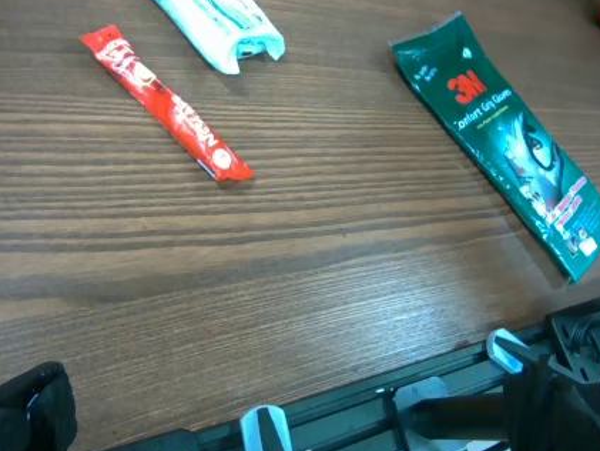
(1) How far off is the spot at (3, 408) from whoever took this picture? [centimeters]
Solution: 7 cm
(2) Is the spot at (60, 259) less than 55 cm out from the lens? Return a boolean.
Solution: true
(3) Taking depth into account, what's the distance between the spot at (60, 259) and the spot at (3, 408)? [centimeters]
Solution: 23 cm
